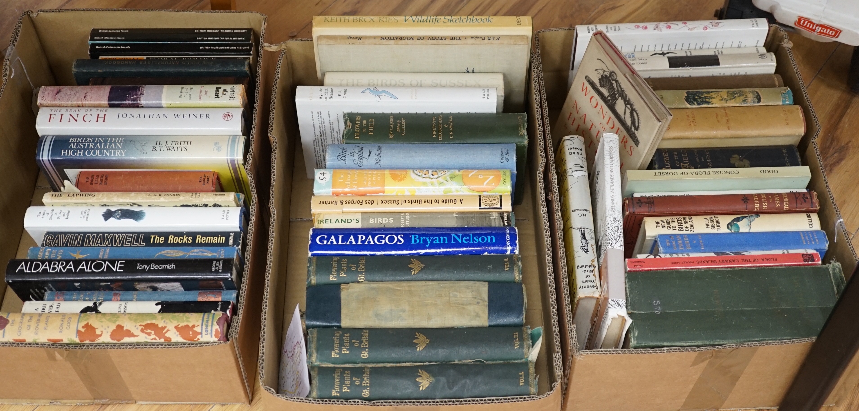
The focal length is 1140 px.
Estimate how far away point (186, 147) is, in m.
1.230
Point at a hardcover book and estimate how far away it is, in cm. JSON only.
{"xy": [119, 276], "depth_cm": 115.7}
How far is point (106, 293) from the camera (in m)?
1.168
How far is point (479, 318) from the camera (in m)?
1.138
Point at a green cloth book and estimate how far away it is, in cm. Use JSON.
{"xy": [424, 382], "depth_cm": 110.9}
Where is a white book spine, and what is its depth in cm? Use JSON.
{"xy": [131, 219], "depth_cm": 118.8}
